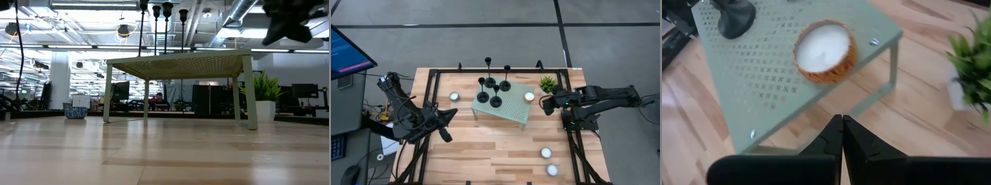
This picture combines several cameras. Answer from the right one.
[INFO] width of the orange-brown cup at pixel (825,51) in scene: 6.5 cm
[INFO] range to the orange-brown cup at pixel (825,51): 16.4 cm
